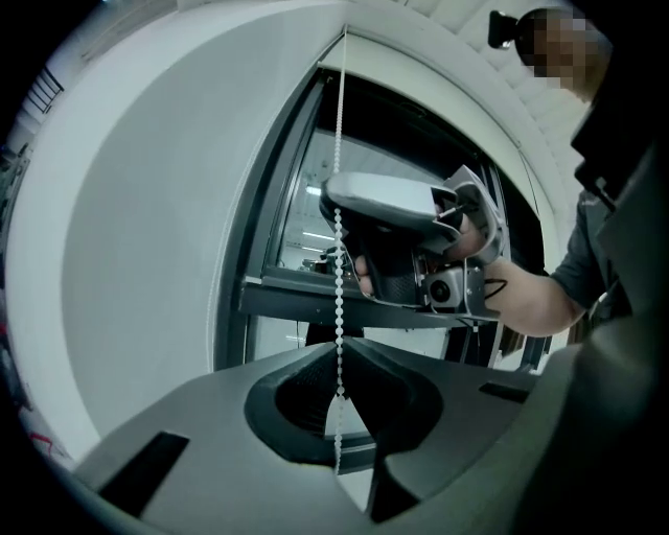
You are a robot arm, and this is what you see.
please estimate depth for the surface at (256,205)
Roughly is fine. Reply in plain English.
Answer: The camera sees the surface at (256,205) at a depth of 0.28 m.
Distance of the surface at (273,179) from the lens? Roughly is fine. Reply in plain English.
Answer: The z-distance from the camera to the surface at (273,179) is 0.30 m.
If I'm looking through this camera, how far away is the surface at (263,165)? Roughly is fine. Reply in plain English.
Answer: From the lens, the surface at (263,165) is about 0.27 m away.
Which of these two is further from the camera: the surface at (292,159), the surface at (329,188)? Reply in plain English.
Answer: Between the surface at (292,159) and the surface at (329,188), the more distant from the lens is the surface at (292,159).
